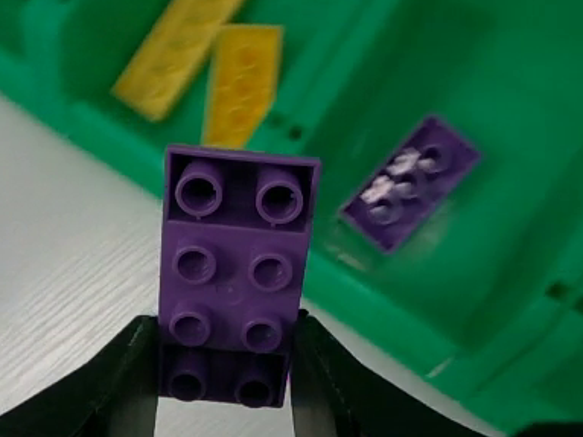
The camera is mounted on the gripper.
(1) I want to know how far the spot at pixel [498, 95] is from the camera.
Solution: around 0.306 m
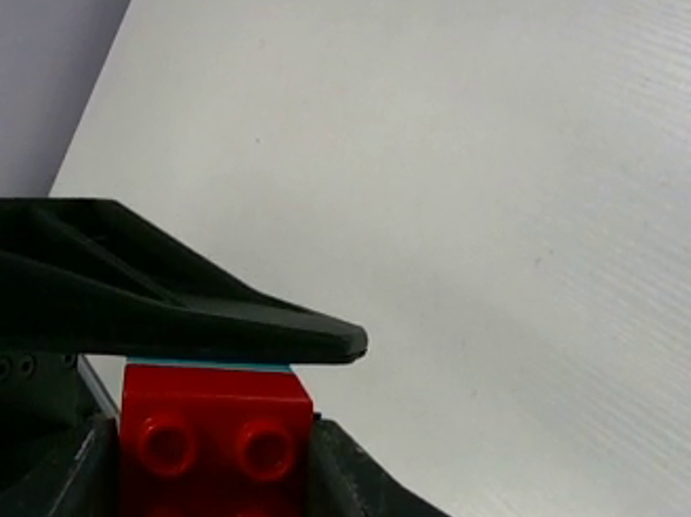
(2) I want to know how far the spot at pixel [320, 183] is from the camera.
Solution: around 0.515 m
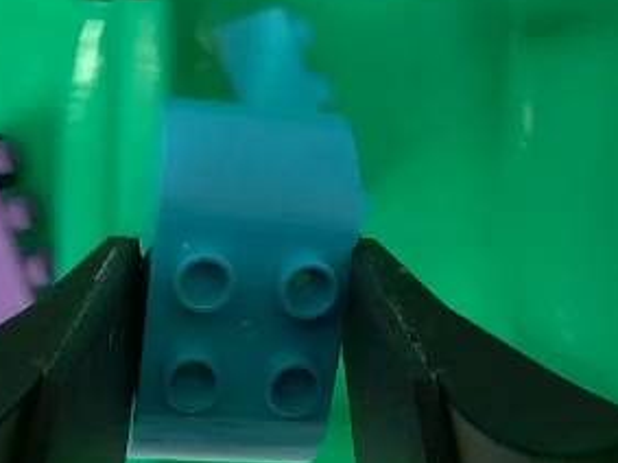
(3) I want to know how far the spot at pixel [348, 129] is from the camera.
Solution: around 0.142 m
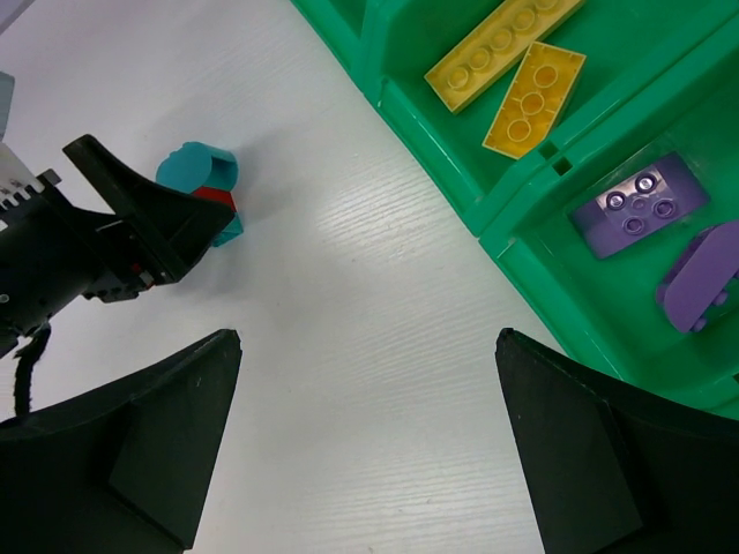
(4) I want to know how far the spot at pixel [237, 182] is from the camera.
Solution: around 0.376 m
